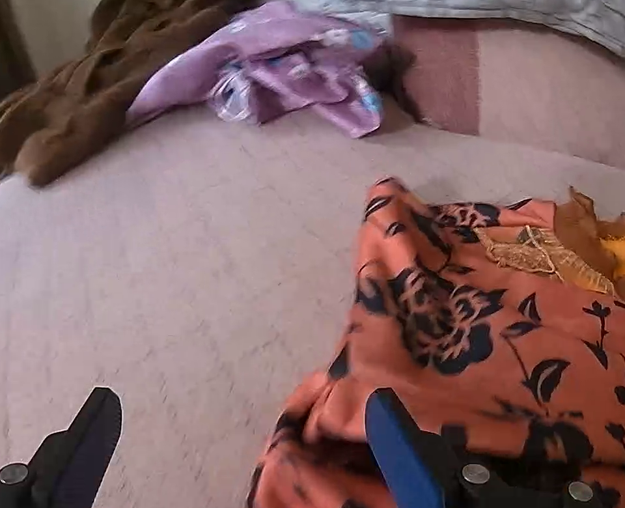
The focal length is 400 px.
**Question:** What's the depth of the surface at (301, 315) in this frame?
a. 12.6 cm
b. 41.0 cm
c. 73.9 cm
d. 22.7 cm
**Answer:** d.

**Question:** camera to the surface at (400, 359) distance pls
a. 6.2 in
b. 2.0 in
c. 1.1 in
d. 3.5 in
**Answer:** a.

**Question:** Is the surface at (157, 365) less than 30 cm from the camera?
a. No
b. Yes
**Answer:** b.

